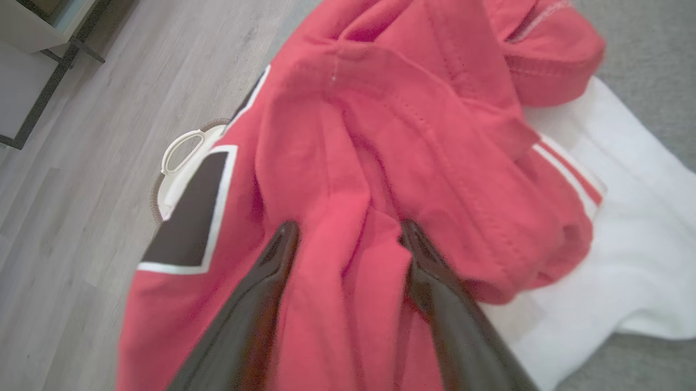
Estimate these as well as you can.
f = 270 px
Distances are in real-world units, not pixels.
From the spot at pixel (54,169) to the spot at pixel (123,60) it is 54.1 cm.
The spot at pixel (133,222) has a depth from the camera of 76.5 cm.
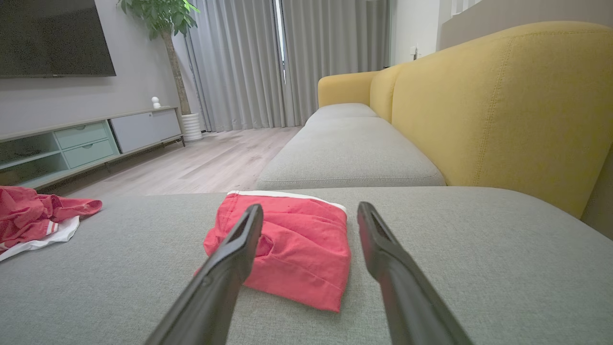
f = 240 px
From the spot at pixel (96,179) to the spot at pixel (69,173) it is 33.0 cm.
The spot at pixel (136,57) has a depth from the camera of 265.8 cm.
